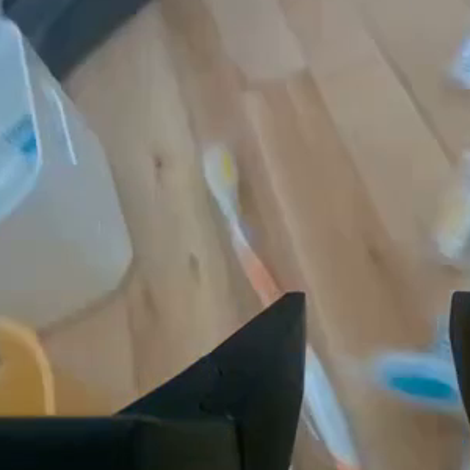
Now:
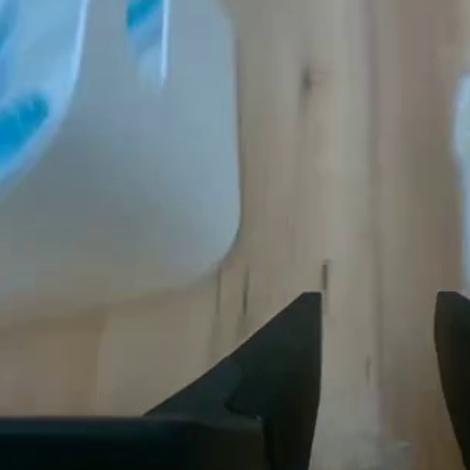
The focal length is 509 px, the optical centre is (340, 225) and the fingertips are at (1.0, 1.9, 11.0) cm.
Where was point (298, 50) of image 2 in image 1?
[149, 144]
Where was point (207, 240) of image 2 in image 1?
[111, 266]
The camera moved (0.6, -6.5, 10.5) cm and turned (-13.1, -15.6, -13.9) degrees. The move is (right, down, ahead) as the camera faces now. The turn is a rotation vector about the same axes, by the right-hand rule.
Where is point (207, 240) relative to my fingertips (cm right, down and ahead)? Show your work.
In image 1: (111, 266)
Lens distortion: small
With the camera's turn undone = (111, 266) rotated by (13.1, 15.6, 13.9) degrees = (270, 114)
Disparity in y = 114 − 240 = -126 px
Pixels from centre = 114 − 225 = -111 px
Depth = (focal length × move down − pixels from centre × move ahead) ÷ disparity = (509 × (-6.5) − (-111) × 10.5) ÷ (-126) = (-3308.5 − (-1165.5)) ÷ (-126) = -2143 ÷ (-126) = 17.0 cm
Right of the camera = (x − centre x) × depth ÷ focal length = (207 − 340) × 17.0 ÷ 509 = -4.4 cm
Down from the camera = (y − centre y) × depth ÷ focal length = (240 − 225) × 17.0 ÷ 509 = 0.5 cm
From the fingertips = (right, down, depth) − fingertips = (-4.4, 0.5, 17.0) − (1.0, 1.9, 11.0) = (-5.4, -1.4, 6.0) cm
Between the fingers? no
